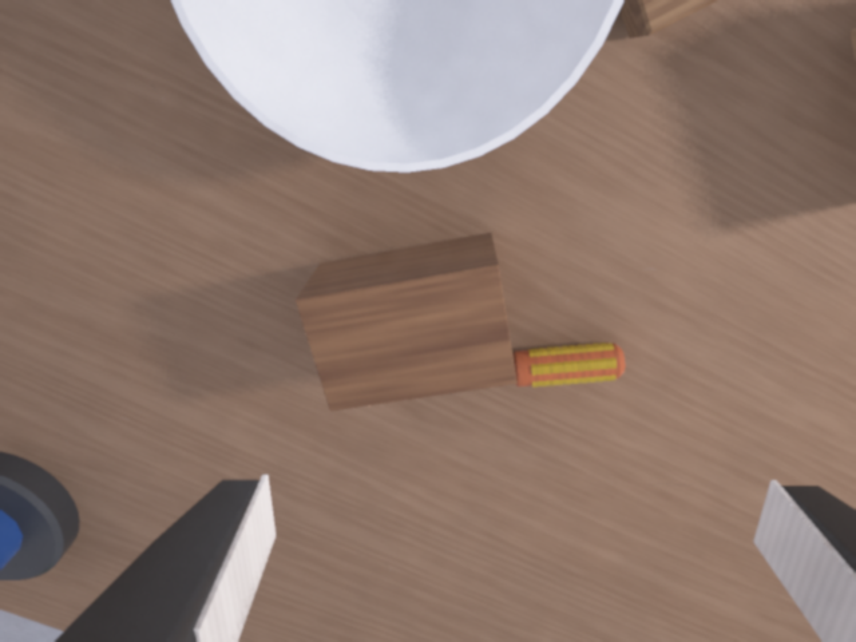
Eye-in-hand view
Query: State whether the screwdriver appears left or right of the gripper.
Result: I'm going with right.
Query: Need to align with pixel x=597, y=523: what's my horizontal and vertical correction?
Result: I'd say 0.084 m right and 0.175 m down.
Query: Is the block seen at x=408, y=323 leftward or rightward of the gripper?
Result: It's left for the block seen at x=408, y=323.
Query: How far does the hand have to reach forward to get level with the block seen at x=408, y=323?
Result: Close to 0.138 m.
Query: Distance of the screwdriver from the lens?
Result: It's about 0.284 m away.
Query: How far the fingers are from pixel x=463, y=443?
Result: About 0.223 m from pixel x=463, y=443.
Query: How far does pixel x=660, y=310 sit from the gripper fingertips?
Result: Something like 0.212 m.
